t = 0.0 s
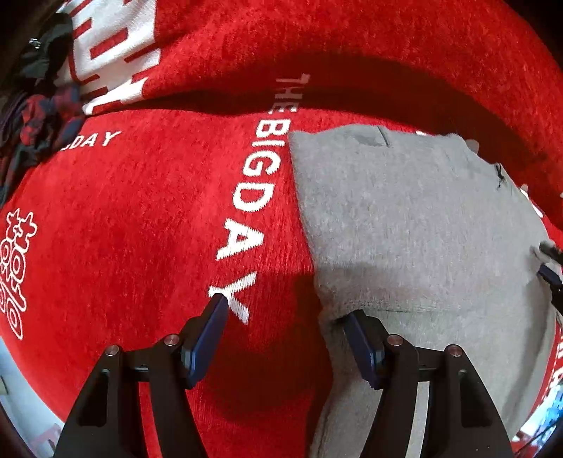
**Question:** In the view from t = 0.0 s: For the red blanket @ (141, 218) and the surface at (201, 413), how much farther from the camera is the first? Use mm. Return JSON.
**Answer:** {"estimate_mm": 52}

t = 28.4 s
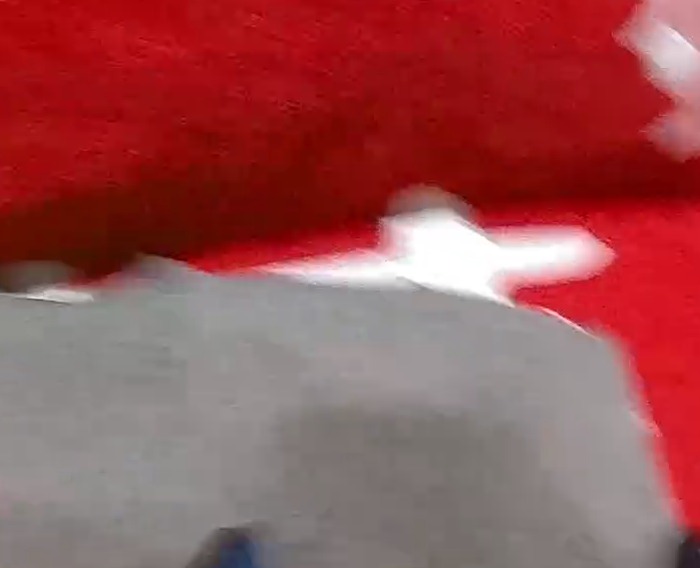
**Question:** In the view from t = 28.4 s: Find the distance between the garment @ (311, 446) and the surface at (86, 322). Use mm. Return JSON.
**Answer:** {"estimate_mm": 126}

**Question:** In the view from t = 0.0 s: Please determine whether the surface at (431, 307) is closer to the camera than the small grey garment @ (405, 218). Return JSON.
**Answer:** {"estimate": true}

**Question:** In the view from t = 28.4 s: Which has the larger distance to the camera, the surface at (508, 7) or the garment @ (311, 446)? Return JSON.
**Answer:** {"estimate": "garment @ (311, 446)"}

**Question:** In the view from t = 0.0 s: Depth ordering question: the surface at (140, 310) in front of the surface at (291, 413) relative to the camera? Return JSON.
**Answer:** {"estimate": false}

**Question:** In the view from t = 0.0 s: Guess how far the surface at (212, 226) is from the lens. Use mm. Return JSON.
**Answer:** {"estimate_mm": 174}

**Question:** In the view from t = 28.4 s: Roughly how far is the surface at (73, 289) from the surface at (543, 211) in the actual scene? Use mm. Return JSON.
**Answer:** {"estimate_mm": 276}

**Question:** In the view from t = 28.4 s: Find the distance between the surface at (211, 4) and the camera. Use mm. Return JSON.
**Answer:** {"estimate_mm": 189}

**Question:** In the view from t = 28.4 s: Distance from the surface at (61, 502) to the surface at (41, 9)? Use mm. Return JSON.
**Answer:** {"estimate_mm": 196}

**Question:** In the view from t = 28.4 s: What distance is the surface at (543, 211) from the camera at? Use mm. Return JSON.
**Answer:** {"estimate_mm": 374}

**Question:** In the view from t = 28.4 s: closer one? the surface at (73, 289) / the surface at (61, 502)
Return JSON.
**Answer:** {"estimate": "surface at (61, 502)"}

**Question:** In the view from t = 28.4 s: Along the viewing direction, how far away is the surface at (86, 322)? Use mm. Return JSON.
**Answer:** {"estimate_mm": 285}

